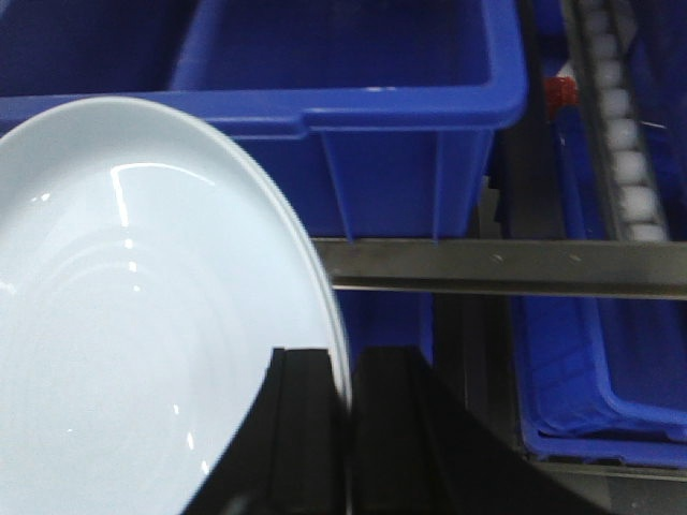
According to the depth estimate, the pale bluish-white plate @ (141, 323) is 15.3 cm from the camera.
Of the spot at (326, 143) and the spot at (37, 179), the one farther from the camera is the spot at (326, 143).
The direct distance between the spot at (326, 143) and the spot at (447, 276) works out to 21.2 cm.
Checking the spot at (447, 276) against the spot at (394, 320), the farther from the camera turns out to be the spot at (394, 320).
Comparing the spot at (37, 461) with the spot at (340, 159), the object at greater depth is the spot at (340, 159).
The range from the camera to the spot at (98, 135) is 15.3 cm.
